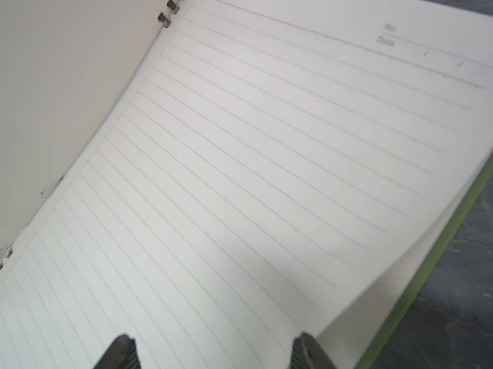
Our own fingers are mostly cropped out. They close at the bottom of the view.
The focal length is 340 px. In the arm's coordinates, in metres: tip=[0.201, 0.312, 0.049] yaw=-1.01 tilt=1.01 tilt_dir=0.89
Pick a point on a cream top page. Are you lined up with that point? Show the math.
Cream top page: at (317, 106)
Going straight down, the gripper lands at: (264, 350)
Offset right in the picture ≈ 0.031 m
Offset up in the picture ≈ 0.088 m
Picture right, in the arm's axes = (cos(yaw), sin(yaw)) = (cos(-1.01), sin(-1.01)) = (0.532, -0.847)
Picture up, in the arm's axes = (-sin(yaw), cos(yaw)) = (0.847, 0.532)
Move = offset right × picture right + offset up × picture up = 0.031 × (0.532, -0.847) + 0.088 × (0.847, 0.532) = (0.091, 0.021) m
Target = tip + move = (0.201, 0.312) + (0.091, 0.021) = (0.292, 0.333) m
Length of the move = √(0.091² + 0.021²) = 0.093 m
Lined up (within 0.02 m)? 0.093 ≥ 0.02, so no
